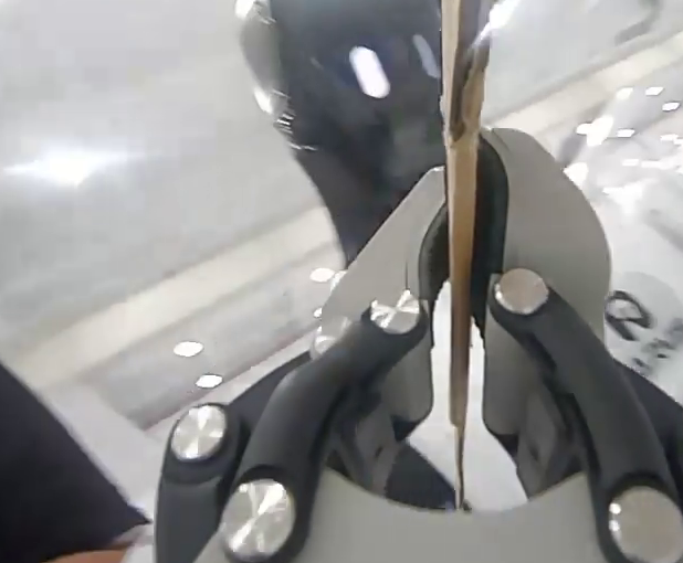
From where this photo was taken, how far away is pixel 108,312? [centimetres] 595.9 cm
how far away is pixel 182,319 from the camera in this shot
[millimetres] 5856 mm
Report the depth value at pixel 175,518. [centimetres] 7.5 cm
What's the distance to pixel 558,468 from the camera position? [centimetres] 7.7 cm
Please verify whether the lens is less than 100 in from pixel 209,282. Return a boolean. False
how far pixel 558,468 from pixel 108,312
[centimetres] 631.5 cm
